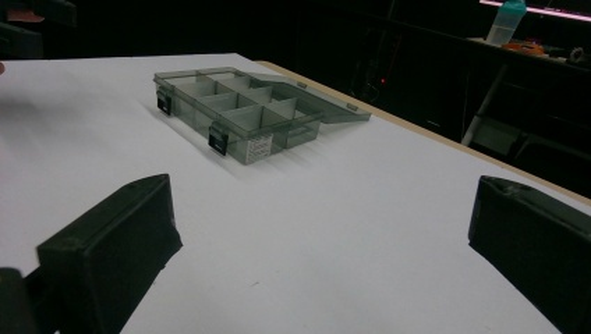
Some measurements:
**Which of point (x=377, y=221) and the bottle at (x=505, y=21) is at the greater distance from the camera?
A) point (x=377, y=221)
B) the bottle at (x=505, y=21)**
B

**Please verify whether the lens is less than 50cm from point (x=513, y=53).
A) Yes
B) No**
B

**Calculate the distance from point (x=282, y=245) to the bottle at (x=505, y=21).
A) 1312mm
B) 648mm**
A

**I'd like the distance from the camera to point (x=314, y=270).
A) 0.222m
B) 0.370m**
A

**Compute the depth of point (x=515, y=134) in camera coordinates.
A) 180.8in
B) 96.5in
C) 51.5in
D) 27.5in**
C

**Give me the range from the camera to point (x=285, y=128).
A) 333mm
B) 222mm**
A

